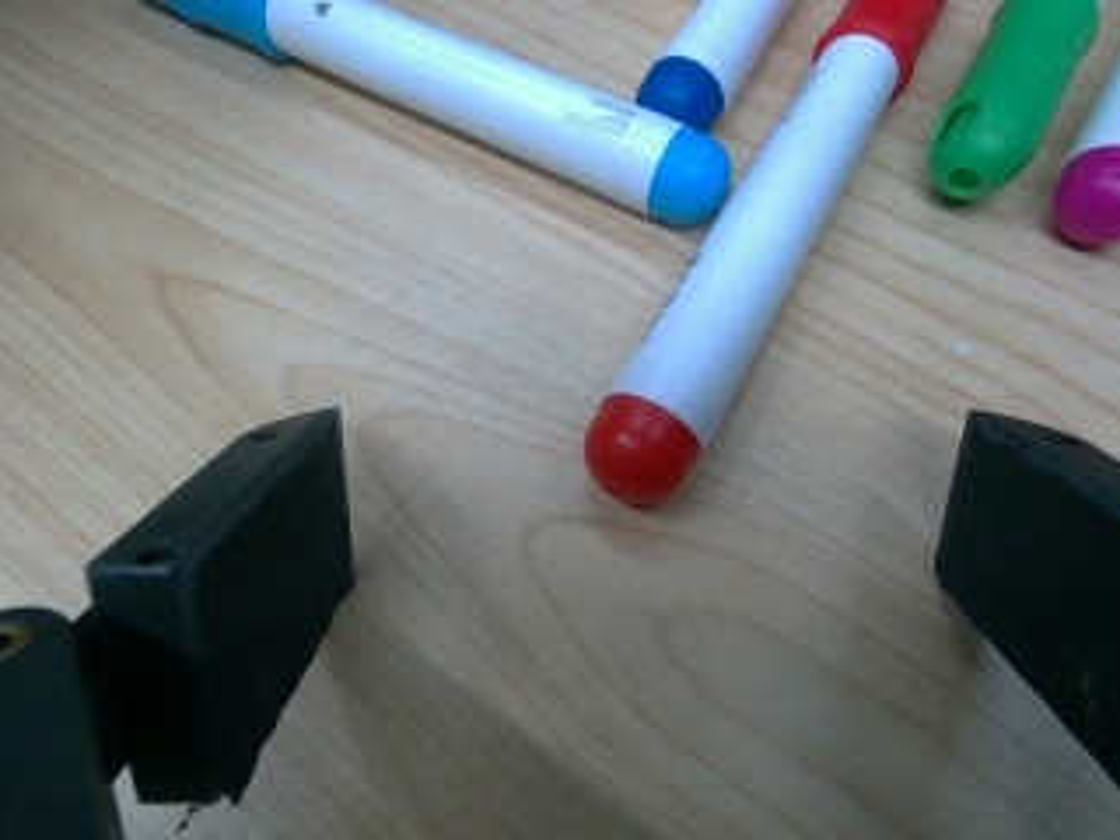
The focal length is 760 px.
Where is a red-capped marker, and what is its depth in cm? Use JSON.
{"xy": [740, 264], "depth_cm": 10.9}
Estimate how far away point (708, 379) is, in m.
0.102
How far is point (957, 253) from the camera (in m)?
0.126
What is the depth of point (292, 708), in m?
0.095
